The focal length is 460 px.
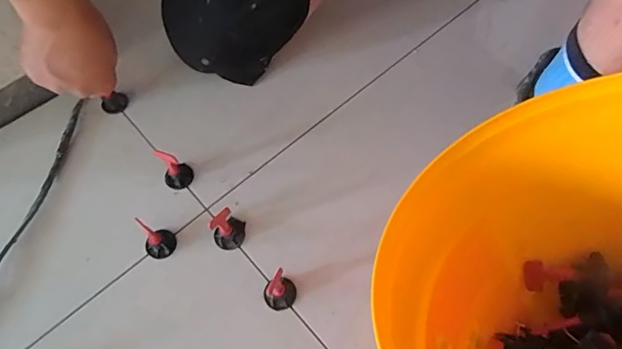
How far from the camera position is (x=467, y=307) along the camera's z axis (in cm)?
32.9

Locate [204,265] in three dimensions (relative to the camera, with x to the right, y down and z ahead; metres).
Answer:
(-0.109, 0.093, 0.464)

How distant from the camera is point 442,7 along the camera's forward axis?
1.921 feet

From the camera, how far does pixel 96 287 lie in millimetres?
450

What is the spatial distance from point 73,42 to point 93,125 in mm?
140

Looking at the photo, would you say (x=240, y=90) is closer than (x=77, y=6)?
No

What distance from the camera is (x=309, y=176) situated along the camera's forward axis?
0.499m

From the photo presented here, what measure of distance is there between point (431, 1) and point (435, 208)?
39.3cm

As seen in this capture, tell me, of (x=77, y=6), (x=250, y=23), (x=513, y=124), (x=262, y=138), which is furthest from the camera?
(x=262, y=138)

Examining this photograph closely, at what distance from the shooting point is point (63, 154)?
51.4cm

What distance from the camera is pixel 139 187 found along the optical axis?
1.628 ft

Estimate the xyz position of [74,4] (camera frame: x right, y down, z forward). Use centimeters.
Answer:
(-20.9, -15.1, 40.3)

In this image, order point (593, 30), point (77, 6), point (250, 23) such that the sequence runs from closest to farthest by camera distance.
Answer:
point (593, 30) < point (77, 6) < point (250, 23)

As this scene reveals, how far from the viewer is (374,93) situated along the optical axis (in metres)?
0.547

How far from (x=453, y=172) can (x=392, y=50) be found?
31.1 cm

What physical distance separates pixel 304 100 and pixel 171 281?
0.819 ft

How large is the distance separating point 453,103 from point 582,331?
29.1 cm

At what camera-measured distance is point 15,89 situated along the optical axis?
0.521 m

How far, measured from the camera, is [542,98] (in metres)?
0.278

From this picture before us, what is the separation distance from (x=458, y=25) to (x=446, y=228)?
36.4cm

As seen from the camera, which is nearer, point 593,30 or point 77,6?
point 593,30

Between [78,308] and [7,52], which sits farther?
[7,52]

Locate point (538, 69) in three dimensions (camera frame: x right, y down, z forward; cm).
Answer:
(23.5, -10.9, 47.2)
